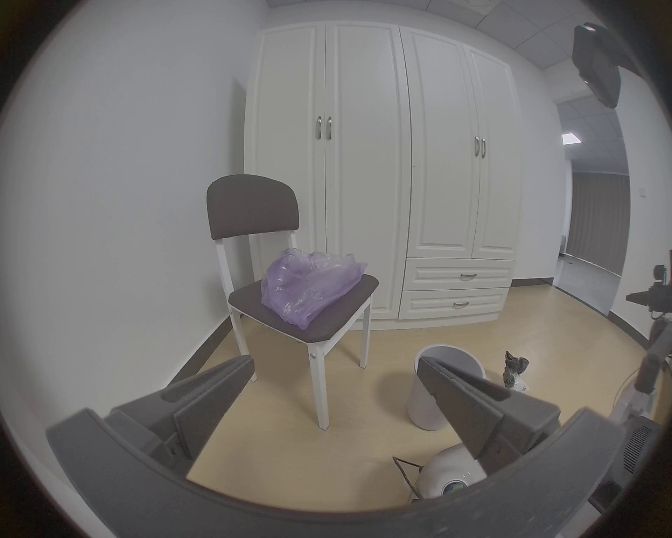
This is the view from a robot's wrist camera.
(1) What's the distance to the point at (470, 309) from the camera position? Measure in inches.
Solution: 37.9 in
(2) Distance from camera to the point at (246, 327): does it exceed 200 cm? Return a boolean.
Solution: false
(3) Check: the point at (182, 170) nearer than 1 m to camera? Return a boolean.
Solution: true
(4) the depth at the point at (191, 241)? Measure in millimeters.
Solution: 705 mm
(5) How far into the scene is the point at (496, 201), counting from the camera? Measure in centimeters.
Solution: 75.3 cm
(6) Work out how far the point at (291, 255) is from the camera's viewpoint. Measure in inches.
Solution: 19.0 in
